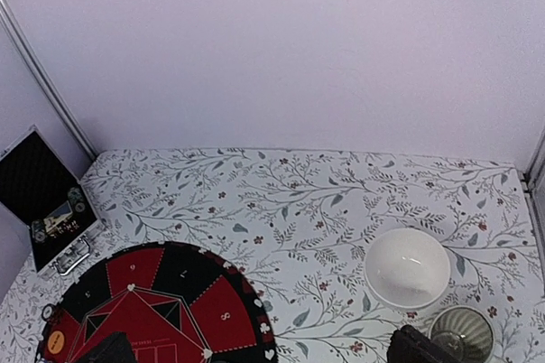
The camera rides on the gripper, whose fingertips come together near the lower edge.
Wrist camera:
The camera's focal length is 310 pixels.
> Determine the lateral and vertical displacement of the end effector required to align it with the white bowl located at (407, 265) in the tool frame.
right: 21.2 centimeters and down: 17.4 centimeters
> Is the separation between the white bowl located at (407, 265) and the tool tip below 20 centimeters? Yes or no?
no
